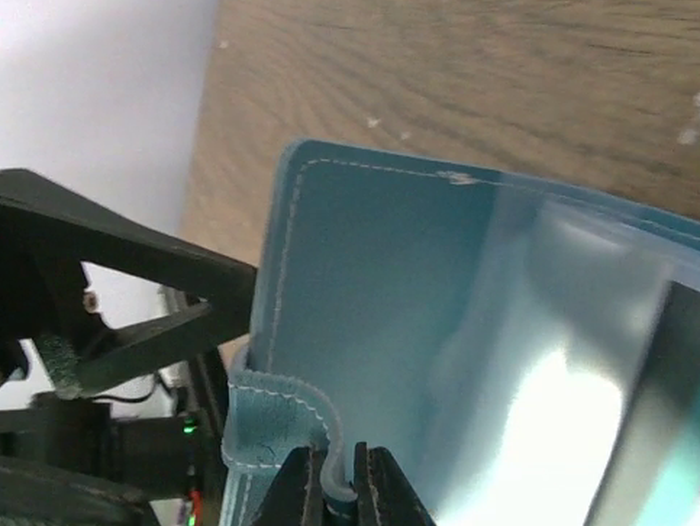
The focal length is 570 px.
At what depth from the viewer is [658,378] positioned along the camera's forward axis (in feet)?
0.34

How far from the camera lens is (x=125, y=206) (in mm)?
637

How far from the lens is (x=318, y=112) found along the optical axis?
0.30 m

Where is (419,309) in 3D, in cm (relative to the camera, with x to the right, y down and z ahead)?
(1.5, 1.0, 12.5)

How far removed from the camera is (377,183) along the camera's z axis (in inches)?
4.34

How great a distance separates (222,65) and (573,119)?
0.41 m

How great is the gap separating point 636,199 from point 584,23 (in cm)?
5.1

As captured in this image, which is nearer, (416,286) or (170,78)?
(416,286)

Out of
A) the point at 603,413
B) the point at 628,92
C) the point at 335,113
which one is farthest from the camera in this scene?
the point at 335,113

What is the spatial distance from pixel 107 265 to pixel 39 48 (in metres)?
0.51

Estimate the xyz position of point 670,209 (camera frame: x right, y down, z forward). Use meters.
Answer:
(0.070, -0.012, 0.125)

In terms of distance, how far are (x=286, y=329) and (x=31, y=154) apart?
1.893 ft

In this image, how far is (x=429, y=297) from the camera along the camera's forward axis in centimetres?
12.6

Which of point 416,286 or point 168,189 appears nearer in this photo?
point 416,286

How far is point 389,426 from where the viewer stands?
0.438 ft

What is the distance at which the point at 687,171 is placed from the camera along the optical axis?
0.12m

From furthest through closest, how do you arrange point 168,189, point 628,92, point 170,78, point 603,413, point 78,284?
point 168,189 → point 170,78 → point 78,284 → point 628,92 → point 603,413

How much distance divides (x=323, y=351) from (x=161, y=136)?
564 millimetres

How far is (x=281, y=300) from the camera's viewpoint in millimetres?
111

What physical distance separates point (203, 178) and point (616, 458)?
47.1cm

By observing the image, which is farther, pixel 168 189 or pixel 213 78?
pixel 168 189

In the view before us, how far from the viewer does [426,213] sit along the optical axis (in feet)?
0.38

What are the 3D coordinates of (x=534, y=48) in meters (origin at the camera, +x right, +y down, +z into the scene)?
(0.053, -0.062, 0.165)
